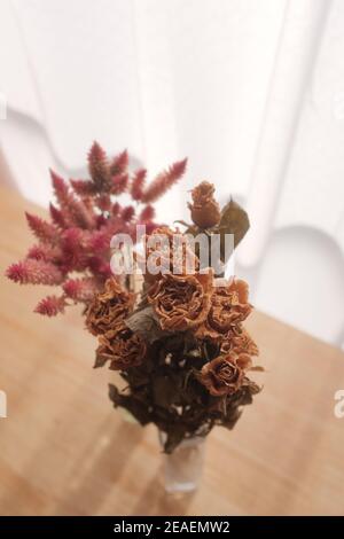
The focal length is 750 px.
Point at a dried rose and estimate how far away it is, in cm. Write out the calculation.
Location: (181, 301)
Edges: (156, 313), (211, 284)
Span in pixels = sqrt((211 - 156)^2 + (313 - 284)^2) = 62 px
True span ≈ 4.6 cm
Depth = focal length * true span / span in pixels = 750 * 4.6 / 62 = 55.6 cm
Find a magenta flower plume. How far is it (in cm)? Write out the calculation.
Location: (88, 227)
Edges: (36, 310), (182, 161)
Span in pixels = sqrt((182 - 36)^2 + (310 - 161)^2) = 209 px
True span ≈ 20.1 cm
Depth = focal length * true span / span in pixels = 750 * 20.1 / 209 = 72.1 cm
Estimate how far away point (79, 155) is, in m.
1.097
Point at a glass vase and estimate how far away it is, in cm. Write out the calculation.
Location: (182, 465)
Edges: (176, 493), (190, 437)
Span in pixels = sqrt((190 - 176)^2 + (493 - 437)^2) = 58 px
True span ≈ 6.4 cm
Depth = focal length * true span / span in pixels = 750 * 6.4 / 58 = 82.8 cm
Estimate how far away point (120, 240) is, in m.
0.726
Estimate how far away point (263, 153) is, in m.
0.880
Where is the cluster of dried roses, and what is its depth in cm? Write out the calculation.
Location: (178, 345)
Edges: (155, 231), (196, 432)
Span in pixels = sqrt((196 - 155)^2 + (432 - 231)^2) = 205 px
True span ≈ 16.5 cm
Depth = focal length * true span / span in pixels = 750 * 16.5 / 205 = 60.4 cm
